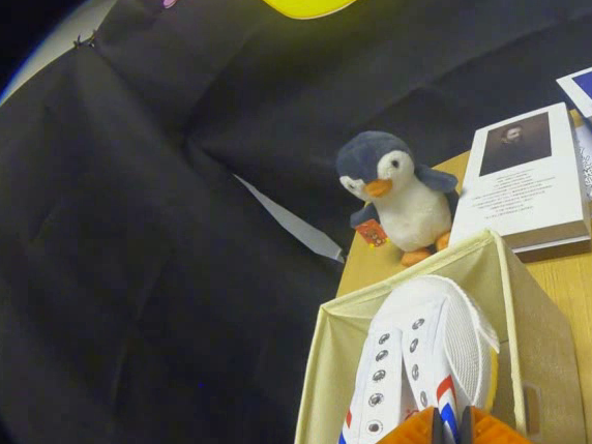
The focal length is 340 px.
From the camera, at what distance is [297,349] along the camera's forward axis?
0.941 meters

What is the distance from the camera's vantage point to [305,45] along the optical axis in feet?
2.246

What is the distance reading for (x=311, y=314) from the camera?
1.007 m

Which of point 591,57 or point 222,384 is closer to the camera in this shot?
point 591,57

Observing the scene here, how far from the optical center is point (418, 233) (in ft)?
1.547

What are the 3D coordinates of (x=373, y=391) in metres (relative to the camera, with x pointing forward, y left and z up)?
(0.141, -0.031, -0.092)

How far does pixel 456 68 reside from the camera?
588mm

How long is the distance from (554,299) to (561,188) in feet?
0.471

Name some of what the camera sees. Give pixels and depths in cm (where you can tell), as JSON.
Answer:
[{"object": "white sneaker", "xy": [421, 357], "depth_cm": 13.7}, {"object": "penguin plush", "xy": [395, 191], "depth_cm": 44.7}, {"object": "open beige storage box", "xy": [552, 357]}]

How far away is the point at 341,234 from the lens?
1146mm

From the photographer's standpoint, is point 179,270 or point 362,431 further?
point 179,270

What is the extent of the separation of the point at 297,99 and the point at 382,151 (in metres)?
0.469

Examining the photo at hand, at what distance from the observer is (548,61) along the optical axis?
47.4 centimetres

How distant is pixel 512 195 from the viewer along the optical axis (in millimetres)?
336

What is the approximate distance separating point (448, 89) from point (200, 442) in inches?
43.67

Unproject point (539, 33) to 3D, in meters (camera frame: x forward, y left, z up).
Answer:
(0.441, -0.385, 0.454)

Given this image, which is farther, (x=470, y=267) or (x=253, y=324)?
(x=253, y=324)

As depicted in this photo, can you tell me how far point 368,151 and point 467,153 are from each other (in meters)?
0.310
